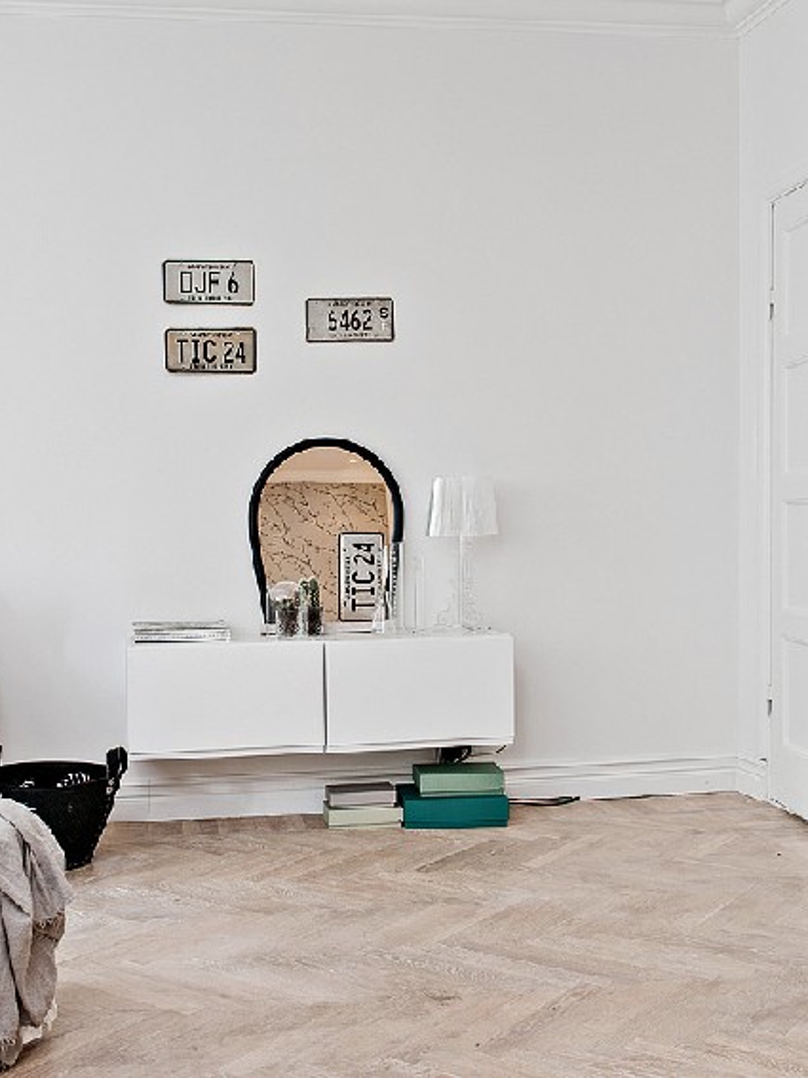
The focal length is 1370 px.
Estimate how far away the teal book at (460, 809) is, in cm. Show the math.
Endpoints: (400, 807), (509, 807)
Physical size ≈ 36.4 cm
Size in the image = 509 - 400 = 109 px
Distance = focal length × physical size / size in the image = 1370 × 36.4 / 109 = 457.5 cm
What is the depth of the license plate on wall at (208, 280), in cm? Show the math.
Endpoints: (162, 282), (255, 282)
Physical size ≈ 32.5 cm
Size in the image = 255 - 162 = 93 px
Distance = focal length × physical size / size in the image = 1370 × 32.5 / 93 = 478.8 cm
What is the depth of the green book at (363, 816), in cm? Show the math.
Endpoints: (324, 816), (402, 816)
Physical size ≈ 26.2 cm
Size in the image = 402 - 324 = 78 px
Distance = focal length × physical size / size in the image = 1370 × 26.2 / 78 = 460.2 cm
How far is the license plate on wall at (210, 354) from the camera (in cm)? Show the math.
Endpoints: (164, 351), (257, 351)
Physical size ≈ 32.4 cm
Size in the image = 257 - 164 = 93 px
Distance = focal length × physical size / size in the image = 1370 × 32.4 / 93 = 477.3 cm
